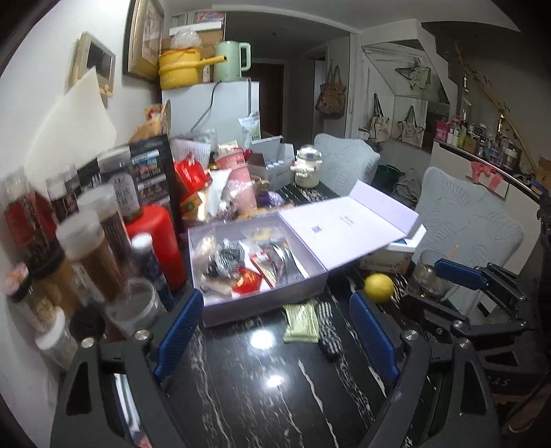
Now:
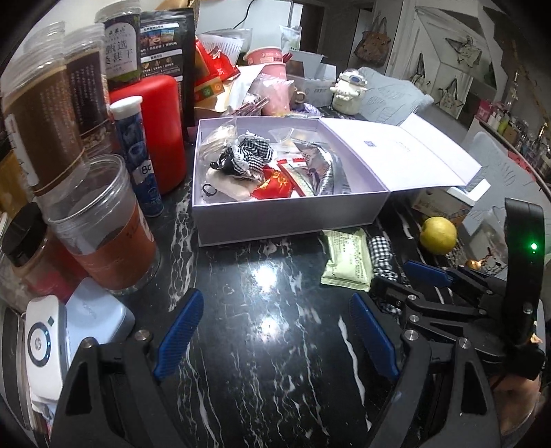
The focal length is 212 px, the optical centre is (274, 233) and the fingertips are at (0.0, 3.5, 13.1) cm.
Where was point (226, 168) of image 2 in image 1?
[214, 274]
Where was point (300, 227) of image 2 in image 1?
[268, 306]
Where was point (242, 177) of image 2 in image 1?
[225, 278]
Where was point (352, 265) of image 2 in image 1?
[304, 326]
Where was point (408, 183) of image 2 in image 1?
[349, 254]
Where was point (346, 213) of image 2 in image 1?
[299, 291]
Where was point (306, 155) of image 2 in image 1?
[267, 253]
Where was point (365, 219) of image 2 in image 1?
[316, 290]
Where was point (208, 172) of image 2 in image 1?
[202, 277]
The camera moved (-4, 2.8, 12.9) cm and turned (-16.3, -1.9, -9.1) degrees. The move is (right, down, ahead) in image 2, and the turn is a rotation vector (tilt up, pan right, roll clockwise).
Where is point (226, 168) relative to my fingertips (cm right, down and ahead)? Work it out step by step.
Same point in image 1: (214, 274)
Lens distortion: too large to triangulate
Depth by eye ≈ 23.2 cm
Right of the camera ≈ -5.5 cm
Down from the camera ≈ -7.5 cm
From the fingertips = (right, down, depth) - fingertips = (-5.5, -7.5, 23.2) - (0.0, 3.5, 13.1) = (-5.5, -11.0, 10.1) cm
Between the fingers? no
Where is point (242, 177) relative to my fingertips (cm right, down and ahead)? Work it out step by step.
Same point in image 1: (225, 278)
Lens distortion: too large to triangulate
Depth by eye ≈ 24.7 cm
Right of the camera ≈ -3.8 cm
Down from the camera ≈ -6.7 cm
From the fingertips = (right, down, depth) - fingertips = (-3.8, -6.7, 24.7) - (0.0, 3.5, 13.1) = (-3.8, -10.2, 11.6) cm
Between the fingers? no
